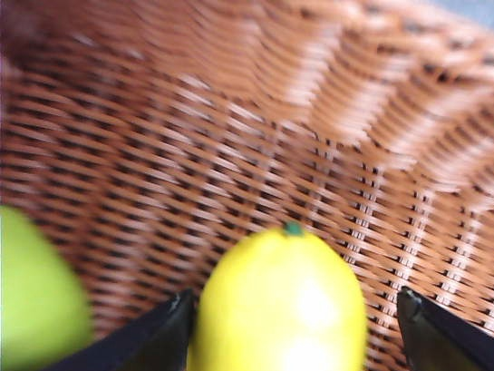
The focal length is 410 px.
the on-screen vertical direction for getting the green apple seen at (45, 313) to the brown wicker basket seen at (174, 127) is up
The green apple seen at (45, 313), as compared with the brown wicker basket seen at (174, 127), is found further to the left in the image.
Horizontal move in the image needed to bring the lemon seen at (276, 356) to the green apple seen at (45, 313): left.
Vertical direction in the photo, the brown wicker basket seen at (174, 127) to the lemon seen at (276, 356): down.
